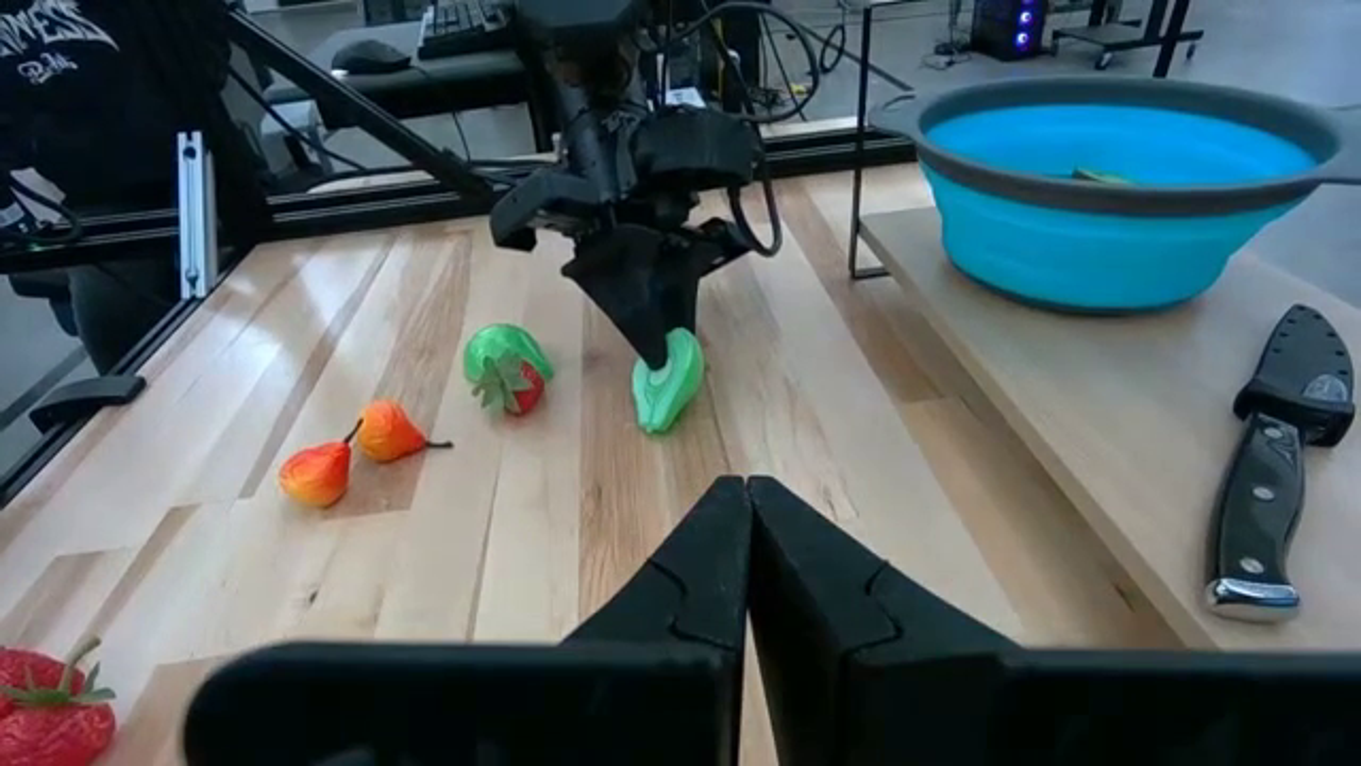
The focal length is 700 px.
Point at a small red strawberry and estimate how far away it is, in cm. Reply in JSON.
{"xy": [513, 384], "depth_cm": 39.7}
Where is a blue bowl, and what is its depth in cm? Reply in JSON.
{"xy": [1206, 156], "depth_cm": 38.9}
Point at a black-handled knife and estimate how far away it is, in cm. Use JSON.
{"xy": [1291, 403], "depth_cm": 27.0}
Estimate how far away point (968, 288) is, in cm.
38.7
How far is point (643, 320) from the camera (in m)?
0.389
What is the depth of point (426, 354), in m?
0.477
